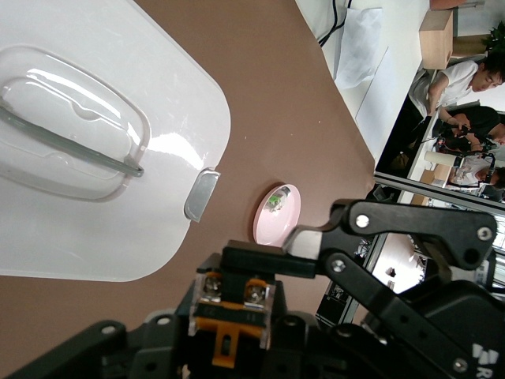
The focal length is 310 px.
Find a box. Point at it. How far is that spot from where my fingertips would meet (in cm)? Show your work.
Where the fingertips would meet: at (235, 308), depth ≈ 16.4 cm
Box: at (435, 31), depth ≈ 120.2 cm
Forward = object depth − fingertip depth = 120.2 − 16.4 = 103.8 cm
Right of the fingertips ≈ 72.8 cm
Down from the fingertips ≈ -70.0 cm
Distance = √(forward² + right² + down²) = √(103.8² + 72.8² + (-70.0)²) = 144.8 cm
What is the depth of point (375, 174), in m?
1.26
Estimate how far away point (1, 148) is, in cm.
20.5
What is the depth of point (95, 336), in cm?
10.6
